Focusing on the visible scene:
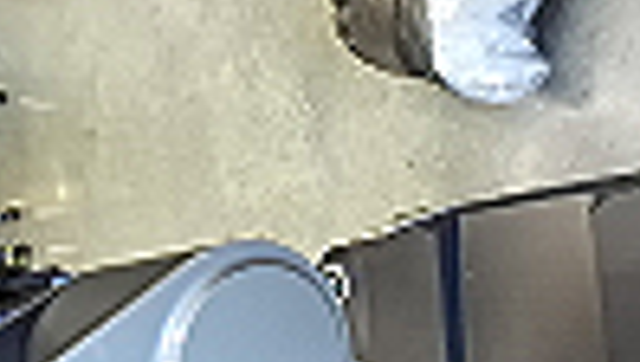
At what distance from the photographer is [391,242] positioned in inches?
28.91

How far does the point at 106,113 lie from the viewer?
1.944 meters

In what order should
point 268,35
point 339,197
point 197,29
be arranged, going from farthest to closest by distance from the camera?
point 197,29 → point 268,35 → point 339,197

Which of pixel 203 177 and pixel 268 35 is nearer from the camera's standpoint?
pixel 268 35

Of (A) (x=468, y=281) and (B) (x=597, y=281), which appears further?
(A) (x=468, y=281)

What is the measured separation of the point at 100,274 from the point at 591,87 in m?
0.683

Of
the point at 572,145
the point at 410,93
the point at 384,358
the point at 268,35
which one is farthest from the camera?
the point at 268,35

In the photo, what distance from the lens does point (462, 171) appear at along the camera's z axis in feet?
3.084

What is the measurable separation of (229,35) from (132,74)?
0.506 metres

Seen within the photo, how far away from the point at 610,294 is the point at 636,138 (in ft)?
1.046

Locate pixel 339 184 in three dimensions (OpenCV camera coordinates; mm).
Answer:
(41, 7, 1170)

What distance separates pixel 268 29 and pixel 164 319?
1.100 meters

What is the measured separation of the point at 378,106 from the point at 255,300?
2.664ft

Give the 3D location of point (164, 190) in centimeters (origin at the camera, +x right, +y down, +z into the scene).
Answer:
(-42.1, 2.8, 170.0)

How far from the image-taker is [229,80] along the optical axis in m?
1.431

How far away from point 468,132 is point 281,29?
1.760 feet

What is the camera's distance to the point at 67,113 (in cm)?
217.3

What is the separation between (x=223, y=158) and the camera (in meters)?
1.475

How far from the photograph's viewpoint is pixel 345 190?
1154 millimetres

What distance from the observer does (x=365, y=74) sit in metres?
1.097

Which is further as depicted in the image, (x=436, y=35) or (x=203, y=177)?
(x=203, y=177)

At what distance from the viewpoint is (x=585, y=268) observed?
57.5cm

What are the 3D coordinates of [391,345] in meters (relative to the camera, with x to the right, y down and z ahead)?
(0.089, 0.206, 0.719)
